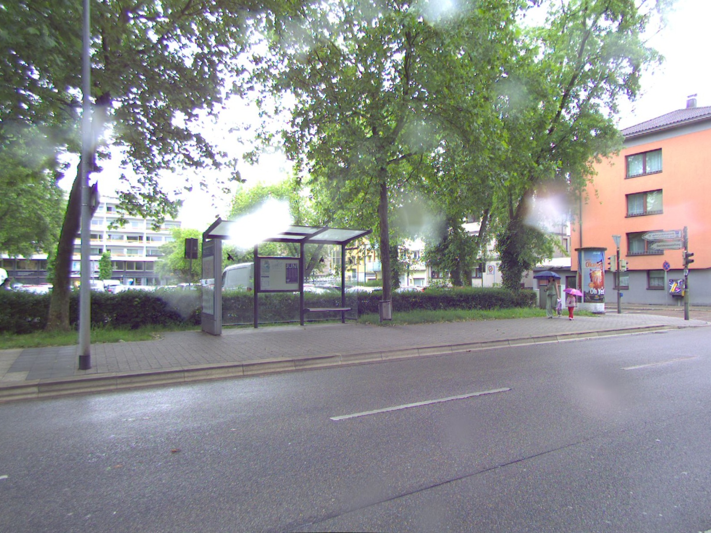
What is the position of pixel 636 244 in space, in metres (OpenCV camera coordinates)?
(20.74, -1.59, 33.17)

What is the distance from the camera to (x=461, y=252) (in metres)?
25.5

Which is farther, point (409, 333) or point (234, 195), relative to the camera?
point (234, 195)

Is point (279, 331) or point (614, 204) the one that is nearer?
point (279, 331)

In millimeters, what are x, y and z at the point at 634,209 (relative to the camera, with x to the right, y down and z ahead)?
(20699, -4076, 33338)

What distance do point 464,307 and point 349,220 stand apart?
6.37m

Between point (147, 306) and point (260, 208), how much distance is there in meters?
29.4

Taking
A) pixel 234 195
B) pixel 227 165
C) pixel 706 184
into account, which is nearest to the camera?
pixel 227 165

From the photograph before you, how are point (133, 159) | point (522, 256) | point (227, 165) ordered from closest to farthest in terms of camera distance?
point (227, 165), point (133, 159), point (522, 256)

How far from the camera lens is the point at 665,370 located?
7.51m

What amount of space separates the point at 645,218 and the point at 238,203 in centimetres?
3308

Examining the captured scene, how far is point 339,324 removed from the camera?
12.6 m

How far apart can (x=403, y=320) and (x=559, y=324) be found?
479 cm

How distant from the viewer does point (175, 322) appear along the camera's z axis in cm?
1306

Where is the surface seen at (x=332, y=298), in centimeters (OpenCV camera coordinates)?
(-87, 116, 1630)

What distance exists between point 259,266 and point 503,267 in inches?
543

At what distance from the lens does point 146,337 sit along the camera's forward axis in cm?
967

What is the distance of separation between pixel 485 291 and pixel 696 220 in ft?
63.2

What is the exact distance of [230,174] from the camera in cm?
1359

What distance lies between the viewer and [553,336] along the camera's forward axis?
1235 centimetres

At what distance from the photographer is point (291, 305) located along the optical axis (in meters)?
15.9

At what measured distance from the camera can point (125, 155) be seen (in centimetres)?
1479

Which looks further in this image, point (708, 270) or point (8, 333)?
point (708, 270)
